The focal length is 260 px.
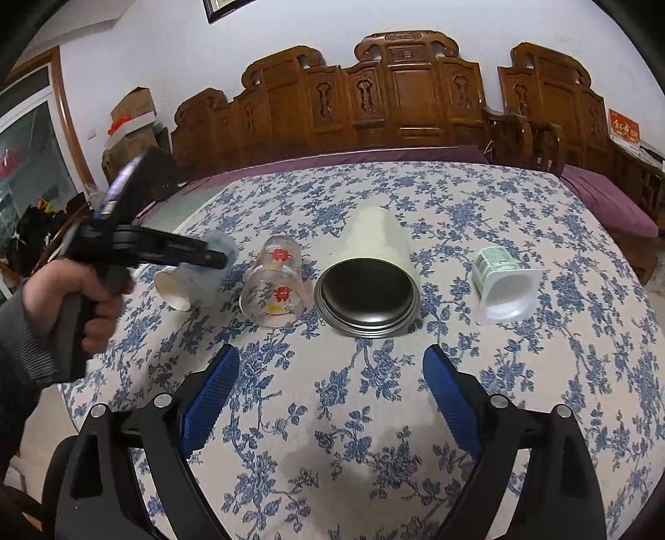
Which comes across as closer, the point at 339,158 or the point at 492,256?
the point at 492,256

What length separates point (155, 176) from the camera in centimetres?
17.2

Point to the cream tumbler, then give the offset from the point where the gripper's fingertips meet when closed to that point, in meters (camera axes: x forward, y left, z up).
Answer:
(370, 278), offset (0.114, -0.037, 0.037)

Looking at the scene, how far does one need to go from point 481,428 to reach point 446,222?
353 mm

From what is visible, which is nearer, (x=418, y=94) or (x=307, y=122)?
(x=418, y=94)

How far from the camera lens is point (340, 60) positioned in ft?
3.185

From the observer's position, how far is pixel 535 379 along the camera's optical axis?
0.160 meters

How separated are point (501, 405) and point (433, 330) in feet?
0.548

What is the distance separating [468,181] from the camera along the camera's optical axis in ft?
1.508

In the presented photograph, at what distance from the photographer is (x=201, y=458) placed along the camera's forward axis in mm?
168

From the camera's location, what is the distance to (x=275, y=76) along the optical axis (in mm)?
1093

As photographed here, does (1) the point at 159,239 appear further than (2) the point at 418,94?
No

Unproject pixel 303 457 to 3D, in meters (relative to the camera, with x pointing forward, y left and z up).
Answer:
(0.165, 0.021, -0.139)

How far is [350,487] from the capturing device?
0.141m

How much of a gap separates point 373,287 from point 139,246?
0.211 metres

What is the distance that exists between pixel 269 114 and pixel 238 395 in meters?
1.506

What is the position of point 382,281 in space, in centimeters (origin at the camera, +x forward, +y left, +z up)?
(24.4, -4.9, -0.1)

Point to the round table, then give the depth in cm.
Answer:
(416,416), 17.3 cm

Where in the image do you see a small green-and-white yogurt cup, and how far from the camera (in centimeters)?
(503,287), 19.6 centimeters

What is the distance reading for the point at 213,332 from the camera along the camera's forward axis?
0.938 feet
